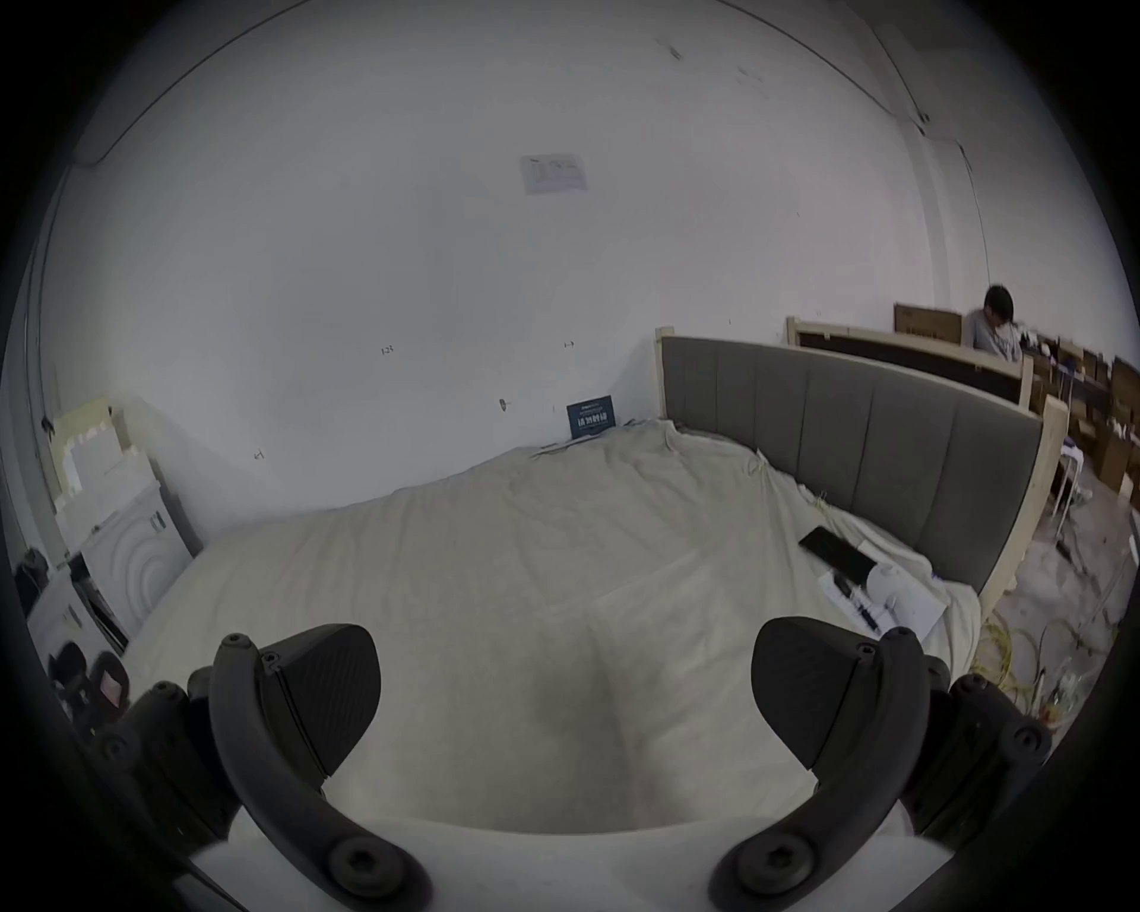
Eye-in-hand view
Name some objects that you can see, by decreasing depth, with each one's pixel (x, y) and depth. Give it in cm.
1. dark blue sign card: [591, 417]; 126.7 cm
2. black smartphone: [855, 566]; 41.9 cm

